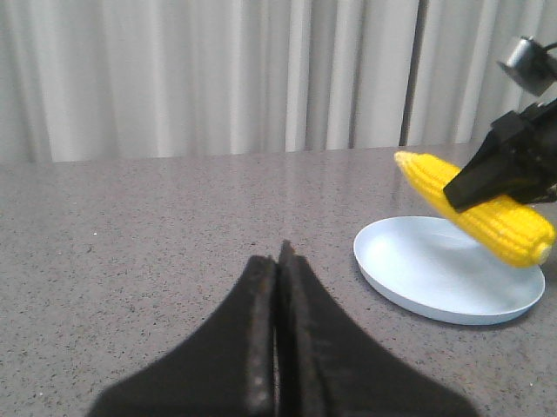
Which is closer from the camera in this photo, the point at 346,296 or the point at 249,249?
the point at 346,296

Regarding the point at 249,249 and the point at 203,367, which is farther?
the point at 249,249

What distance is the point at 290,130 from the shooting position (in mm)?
822

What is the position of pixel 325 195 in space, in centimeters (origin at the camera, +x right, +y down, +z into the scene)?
(6.8, 1.0, 63.5)

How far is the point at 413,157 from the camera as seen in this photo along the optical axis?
46.4 centimetres

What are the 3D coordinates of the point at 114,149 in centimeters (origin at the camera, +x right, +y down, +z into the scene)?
(-29.8, -7.1, 77.5)

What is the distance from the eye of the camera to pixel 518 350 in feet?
1.145

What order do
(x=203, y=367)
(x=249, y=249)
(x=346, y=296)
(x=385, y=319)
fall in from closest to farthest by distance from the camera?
(x=203, y=367)
(x=385, y=319)
(x=346, y=296)
(x=249, y=249)

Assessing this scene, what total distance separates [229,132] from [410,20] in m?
0.391

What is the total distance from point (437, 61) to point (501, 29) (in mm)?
143

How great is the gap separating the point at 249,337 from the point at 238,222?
1.549ft

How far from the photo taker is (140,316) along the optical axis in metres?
0.378

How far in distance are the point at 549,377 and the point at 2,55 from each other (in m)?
0.818

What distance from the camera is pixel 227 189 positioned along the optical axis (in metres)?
0.647

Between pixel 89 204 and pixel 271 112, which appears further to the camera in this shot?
pixel 271 112

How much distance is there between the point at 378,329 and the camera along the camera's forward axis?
36.9 cm

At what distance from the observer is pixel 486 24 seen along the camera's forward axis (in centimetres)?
81.3

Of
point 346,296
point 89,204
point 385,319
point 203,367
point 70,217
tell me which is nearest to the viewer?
point 203,367

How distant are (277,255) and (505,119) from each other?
260 mm

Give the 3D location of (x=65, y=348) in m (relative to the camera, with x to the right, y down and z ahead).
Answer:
(-0.169, 0.127, 0.341)

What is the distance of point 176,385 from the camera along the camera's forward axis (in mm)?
61

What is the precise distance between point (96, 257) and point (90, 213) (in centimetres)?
11.7

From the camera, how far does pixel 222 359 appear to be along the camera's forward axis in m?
0.069
